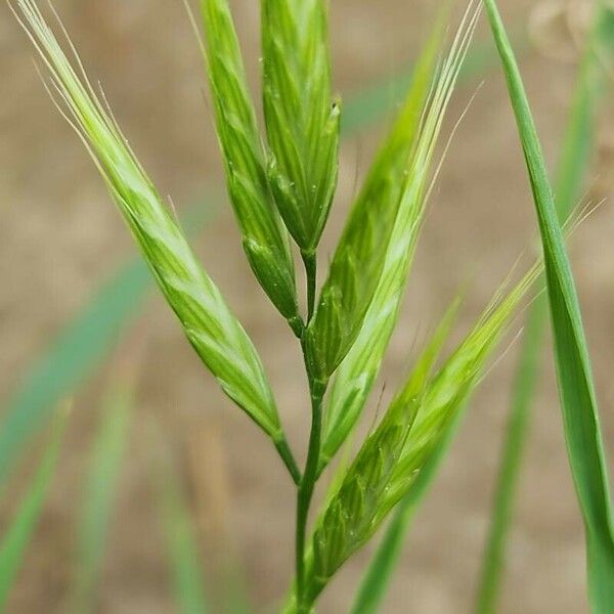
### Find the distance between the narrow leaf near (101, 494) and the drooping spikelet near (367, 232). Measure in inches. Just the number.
3.8

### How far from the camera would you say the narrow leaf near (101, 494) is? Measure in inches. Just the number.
7.5

